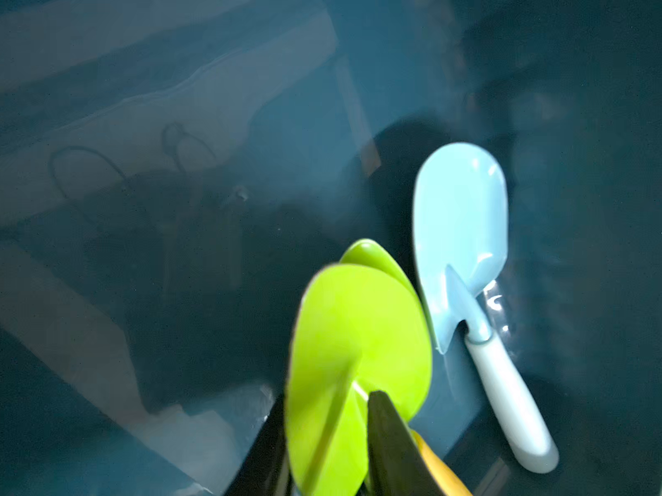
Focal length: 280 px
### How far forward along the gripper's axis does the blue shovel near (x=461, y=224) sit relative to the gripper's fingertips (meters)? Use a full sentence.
Projected onto the approach axis, the distance from the fingertips to the blue shovel near (x=461, y=224) comes to 0.053 m.

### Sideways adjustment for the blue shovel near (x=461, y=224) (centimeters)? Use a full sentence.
Relative to the jaws, the side-to-side position of the blue shovel near (x=461, y=224) is 5.8 cm right.

